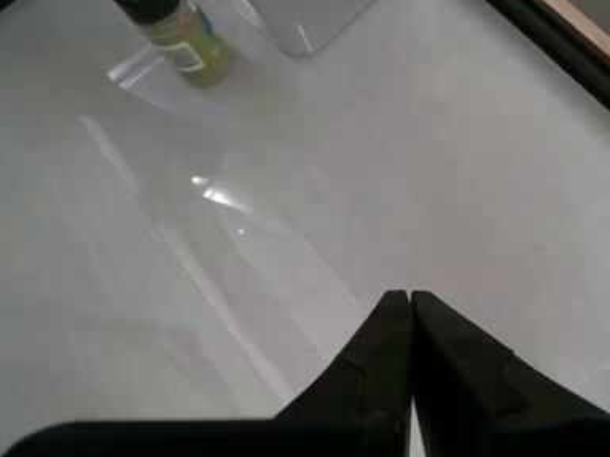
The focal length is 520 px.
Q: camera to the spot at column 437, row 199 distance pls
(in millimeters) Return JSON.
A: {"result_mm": 365}
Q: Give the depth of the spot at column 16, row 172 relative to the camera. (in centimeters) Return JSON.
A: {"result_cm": 46.0}
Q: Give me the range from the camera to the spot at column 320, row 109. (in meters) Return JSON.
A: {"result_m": 0.406}
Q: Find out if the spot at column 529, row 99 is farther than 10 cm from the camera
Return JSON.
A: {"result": true}
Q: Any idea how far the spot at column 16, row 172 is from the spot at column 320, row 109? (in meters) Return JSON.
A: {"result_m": 0.265}
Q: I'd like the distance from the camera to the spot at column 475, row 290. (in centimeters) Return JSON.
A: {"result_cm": 34.3}
